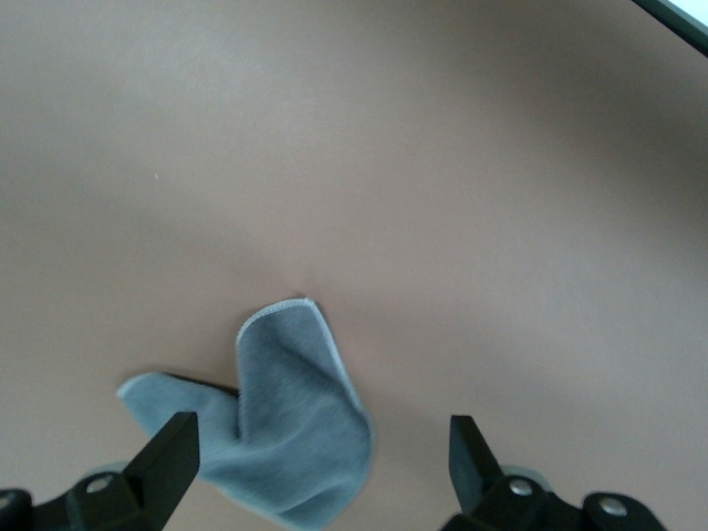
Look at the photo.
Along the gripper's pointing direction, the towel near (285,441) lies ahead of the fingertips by 17.7 cm.
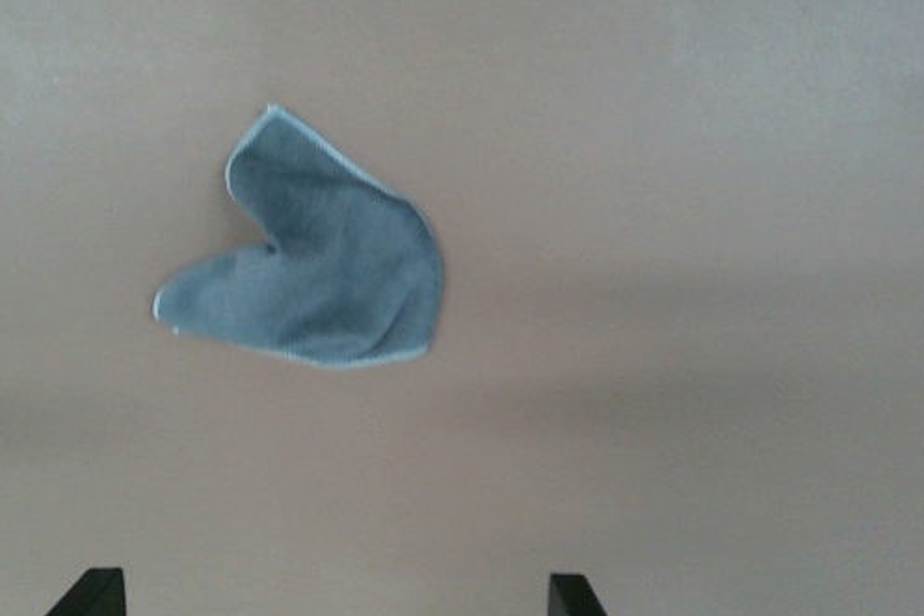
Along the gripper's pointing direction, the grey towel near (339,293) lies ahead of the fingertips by 37.8 cm.
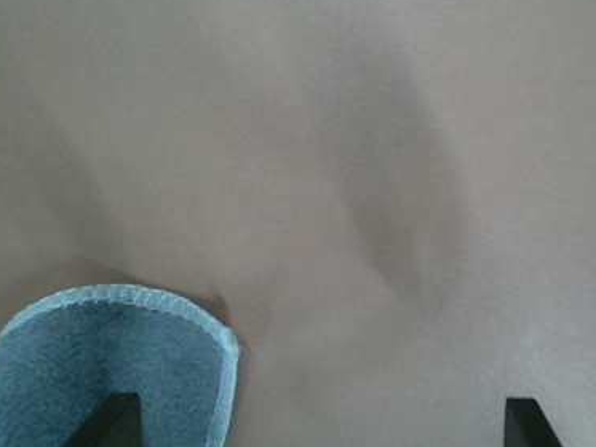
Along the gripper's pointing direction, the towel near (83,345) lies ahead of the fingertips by 2.3 cm.
